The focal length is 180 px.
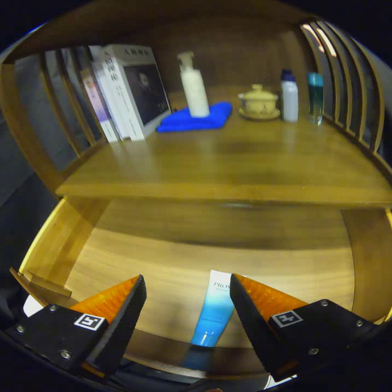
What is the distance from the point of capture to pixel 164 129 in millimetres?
340

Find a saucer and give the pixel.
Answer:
[259,115]

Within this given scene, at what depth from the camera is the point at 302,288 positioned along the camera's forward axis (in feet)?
0.580

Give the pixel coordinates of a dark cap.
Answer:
(287, 75)

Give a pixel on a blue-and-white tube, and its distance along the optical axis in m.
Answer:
(216, 309), 0.175 m

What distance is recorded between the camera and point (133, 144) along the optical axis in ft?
1.084

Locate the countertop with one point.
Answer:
(229, 163)

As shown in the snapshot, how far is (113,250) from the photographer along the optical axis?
10.66 inches

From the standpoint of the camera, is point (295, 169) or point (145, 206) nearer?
point (295, 169)

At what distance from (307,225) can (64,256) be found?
0.424 metres

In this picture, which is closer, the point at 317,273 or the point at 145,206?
the point at 317,273

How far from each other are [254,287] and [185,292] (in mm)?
131

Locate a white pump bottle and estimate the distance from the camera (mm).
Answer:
(194, 84), 296 mm

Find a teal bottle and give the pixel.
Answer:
[314, 95]

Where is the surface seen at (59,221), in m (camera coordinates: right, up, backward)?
(-0.240, -0.048, -0.245)

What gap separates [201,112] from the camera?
0.342 m

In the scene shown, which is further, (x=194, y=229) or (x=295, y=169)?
(x=194, y=229)

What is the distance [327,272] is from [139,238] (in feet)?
1.012

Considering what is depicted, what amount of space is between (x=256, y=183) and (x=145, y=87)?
33.0 centimetres

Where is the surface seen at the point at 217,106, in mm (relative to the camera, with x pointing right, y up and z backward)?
(53, 247, -377)

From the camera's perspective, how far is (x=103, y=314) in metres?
0.071

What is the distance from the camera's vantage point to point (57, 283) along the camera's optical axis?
207 mm

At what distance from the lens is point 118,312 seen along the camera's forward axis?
0.075 m
